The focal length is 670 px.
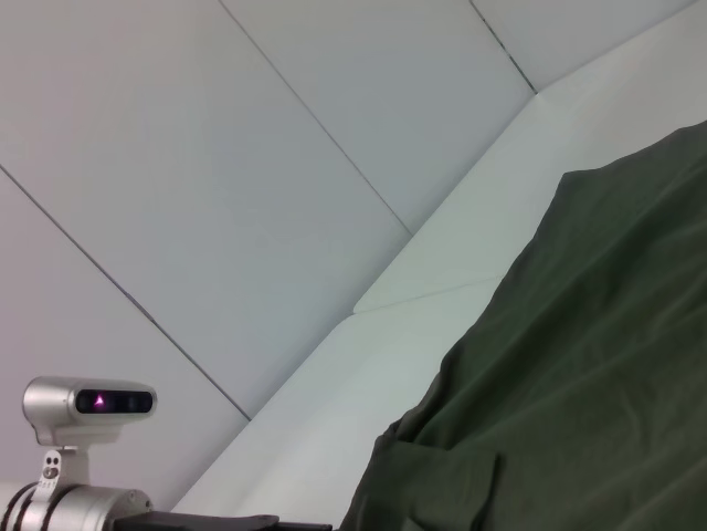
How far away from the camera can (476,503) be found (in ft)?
1.324

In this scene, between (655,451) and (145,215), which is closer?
(655,451)

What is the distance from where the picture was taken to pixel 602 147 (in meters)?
0.768

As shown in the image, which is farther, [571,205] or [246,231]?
[246,231]

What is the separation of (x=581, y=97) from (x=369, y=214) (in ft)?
1.160

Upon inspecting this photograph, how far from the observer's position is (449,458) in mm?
460

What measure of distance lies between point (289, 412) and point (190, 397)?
0.156 meters

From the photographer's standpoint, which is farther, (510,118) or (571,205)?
(510,118)

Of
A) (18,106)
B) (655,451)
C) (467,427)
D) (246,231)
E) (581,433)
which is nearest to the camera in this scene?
(655,451)

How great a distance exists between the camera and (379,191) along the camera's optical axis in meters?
1.049

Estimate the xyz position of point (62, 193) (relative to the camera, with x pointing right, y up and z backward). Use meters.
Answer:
(-0.364, 0.093, -0.826)

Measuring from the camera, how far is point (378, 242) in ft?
3.400

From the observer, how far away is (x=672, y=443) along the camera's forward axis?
0.337m

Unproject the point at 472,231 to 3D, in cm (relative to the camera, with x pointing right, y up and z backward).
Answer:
(14.3, 4.7, -85.5)

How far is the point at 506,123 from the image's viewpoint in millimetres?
1179

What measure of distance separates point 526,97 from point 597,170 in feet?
1.824

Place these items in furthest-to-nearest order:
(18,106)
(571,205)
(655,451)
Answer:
(18,106) → (571,205) → (655,451)

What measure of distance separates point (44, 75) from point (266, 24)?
1.048 feet

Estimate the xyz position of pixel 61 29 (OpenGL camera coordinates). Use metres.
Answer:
(-0.373, 0.299, -0.845)

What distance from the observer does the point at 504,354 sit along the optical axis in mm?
494

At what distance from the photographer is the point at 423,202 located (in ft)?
3.558

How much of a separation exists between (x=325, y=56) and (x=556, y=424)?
0.764 meters

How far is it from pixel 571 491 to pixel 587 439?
3.7 centimetres
